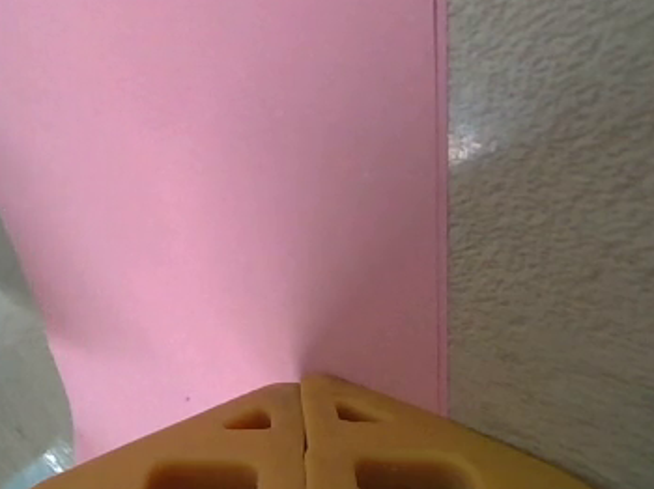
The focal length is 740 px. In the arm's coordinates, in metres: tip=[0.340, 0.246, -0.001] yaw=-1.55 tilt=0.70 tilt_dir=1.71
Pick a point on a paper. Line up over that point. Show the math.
Paper: at (187, 40)
Spot straight below the gripper: (318, 410)
Gap right in the picture ≈ -0.016 m
Gap up in the picture ≈ 0.047 m
Picture right, in the arm's axes = (cos(yaw), sin(yaw)) = (cos(-1.55), sin(-1.55)) = (0.021, -1.000)
Picture up, in the arm's axes = (-sin(yaw), cos(yaw)) = (1.000, 0.021)
Move = gap right · picture right + gap up · picture up = -0.016 · (0.021, -1.000) + 0.047 · (1.000, 0.021) = (0.047, 0.017) m
New position = tip + move = (0.340, 0.246) + (0.047, 0.017) = (0.387, 0.263) m
Length of the move = √(0.047² + 0.017²) = 0.050 m
Already lined up (within 0.02 m)? 0.050 ≥ 0.02, so no
